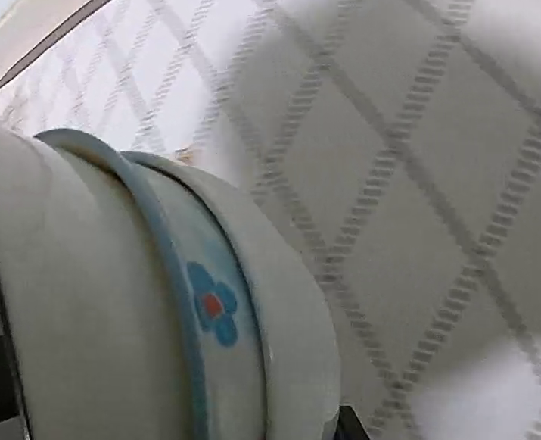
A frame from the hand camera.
Which of the surface at (307, 136) or the surface at (399, 195) is the shorter distance from the camera?
A. the surface at (399, 195)
B. the surface at (307, 136)
A
Between the surface at (117, 109) and the surface at (533, 399), what's closest to the camera?
A. the surface at (117, 109)
B. the surface at (533, 399)
B
How far away from the viewer does the surface at (177, 331) sit?
A. 8 cm
B. 12 cm
C. 20 cm
A
For this image, determine the depth of the surface at (158, 49).
A. 61 cm
B. 32 cm
C. 114 cm
D. 17 cm
B
How far does the surface at (208, 59) lie from the point of view of this shot?
A. 18 cm
B. 72 cm
C. 45 cm
D. 29 cm
D
what's the real distance the surface at (208, 59) to the surface at (158, 49)
A. 6 cm
B. 3 cm
A
